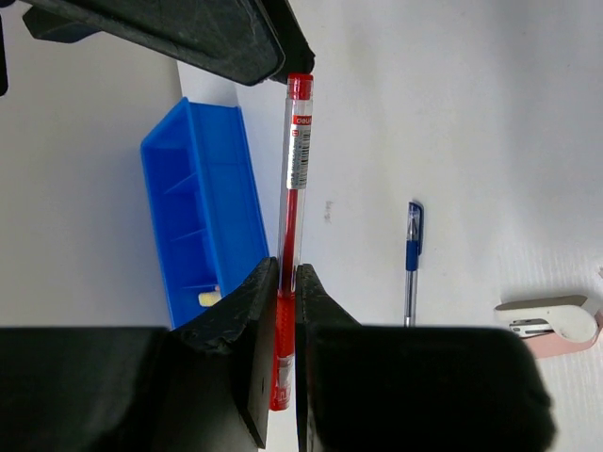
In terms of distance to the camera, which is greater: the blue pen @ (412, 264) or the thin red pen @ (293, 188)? The blue pen is farther.
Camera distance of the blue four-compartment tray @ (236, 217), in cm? It's roughly 50.2cm from the lens.
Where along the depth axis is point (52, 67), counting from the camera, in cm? Looks like 55.1cm.
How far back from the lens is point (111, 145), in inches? The depth is 23.6in.
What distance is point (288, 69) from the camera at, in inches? That's 4.8in.
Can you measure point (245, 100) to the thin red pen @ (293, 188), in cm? Close to 44.2cm.
